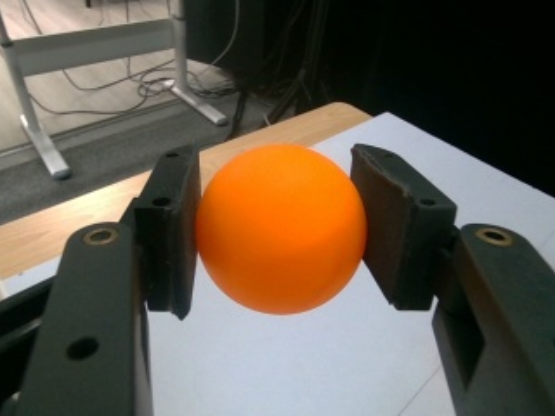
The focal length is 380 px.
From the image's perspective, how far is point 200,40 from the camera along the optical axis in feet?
6.355

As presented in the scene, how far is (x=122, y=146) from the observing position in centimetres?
167.2

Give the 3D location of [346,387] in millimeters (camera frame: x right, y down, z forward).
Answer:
(54, 143, 303)

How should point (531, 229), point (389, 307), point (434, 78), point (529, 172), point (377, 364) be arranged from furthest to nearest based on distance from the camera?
point (434, 78) > point (529, 172) > point (531, 229) > point (389, 307) > point (377, 364)

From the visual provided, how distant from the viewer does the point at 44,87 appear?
6.470 feet

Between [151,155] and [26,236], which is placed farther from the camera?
[151,155]

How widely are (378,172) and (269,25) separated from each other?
188.9cm

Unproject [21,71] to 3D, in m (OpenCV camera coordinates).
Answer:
(-1.046, -0.558, 1.459)

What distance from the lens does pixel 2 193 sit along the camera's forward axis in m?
1.343

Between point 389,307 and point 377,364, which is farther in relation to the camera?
point 389,307

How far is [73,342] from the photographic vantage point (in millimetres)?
50

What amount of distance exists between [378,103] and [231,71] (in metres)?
1.158

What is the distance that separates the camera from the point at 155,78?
2215 millimetres

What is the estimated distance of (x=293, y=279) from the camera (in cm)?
9.1

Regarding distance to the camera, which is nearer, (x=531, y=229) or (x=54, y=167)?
(x=531, y=229)

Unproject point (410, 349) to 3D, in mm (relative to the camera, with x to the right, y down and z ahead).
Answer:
(116, 124, 337)

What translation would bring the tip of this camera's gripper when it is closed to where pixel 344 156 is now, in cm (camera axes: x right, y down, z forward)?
(9.9, -7.0, 44.6)

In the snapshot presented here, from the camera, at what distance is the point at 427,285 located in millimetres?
89

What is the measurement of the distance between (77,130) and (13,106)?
42.8 cm

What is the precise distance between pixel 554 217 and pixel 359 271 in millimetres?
302

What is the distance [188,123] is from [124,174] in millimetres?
500

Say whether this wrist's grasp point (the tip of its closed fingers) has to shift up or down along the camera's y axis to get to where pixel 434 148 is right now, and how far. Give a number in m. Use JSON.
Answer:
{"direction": "up", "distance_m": 0.089}

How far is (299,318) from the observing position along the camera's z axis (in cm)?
34.3

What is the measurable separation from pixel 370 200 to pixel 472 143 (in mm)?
1400

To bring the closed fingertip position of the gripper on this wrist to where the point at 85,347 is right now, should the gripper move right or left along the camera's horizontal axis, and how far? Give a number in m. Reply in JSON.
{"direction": "left", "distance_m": 0.024}

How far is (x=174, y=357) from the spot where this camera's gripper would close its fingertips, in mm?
244

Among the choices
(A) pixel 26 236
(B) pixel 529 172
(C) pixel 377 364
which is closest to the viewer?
(C) pixel 377 364
